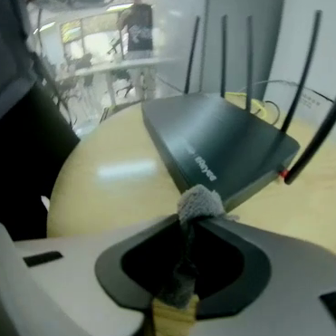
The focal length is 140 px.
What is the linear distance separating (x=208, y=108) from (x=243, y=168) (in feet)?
0.48

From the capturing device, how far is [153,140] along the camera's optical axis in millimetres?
232

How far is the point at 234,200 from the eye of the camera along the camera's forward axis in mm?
117

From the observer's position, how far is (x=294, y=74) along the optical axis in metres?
0.28

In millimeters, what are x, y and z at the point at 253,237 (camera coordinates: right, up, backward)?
(44, -40, -63)

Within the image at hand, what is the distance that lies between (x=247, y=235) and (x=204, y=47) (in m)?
0.56

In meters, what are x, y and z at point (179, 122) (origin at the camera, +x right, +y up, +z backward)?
(0.017, 0.069, -0.200)

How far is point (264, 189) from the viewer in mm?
155

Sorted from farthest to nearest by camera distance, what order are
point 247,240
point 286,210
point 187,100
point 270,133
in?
point 187,100
point 270,133
point 286,210
point 247,240

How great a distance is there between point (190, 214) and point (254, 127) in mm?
165

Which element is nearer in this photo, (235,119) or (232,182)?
(232,182)

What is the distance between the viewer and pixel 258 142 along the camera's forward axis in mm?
151

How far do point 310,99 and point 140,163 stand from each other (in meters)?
0.51

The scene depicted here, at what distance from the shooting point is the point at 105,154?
23.3 cm

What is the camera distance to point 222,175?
0.418 feet

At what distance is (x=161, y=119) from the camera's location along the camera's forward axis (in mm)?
211

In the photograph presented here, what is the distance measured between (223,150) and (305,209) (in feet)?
0.46

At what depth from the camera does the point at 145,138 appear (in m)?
0.25

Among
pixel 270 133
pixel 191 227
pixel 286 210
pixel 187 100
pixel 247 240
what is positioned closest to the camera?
pixel 247 240

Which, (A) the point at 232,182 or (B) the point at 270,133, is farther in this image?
(B) the point at 270,133

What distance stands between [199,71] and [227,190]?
0.49m

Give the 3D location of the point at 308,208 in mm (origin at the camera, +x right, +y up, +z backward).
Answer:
(182, -62, -126)

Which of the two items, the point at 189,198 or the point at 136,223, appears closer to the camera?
the point at 189,198
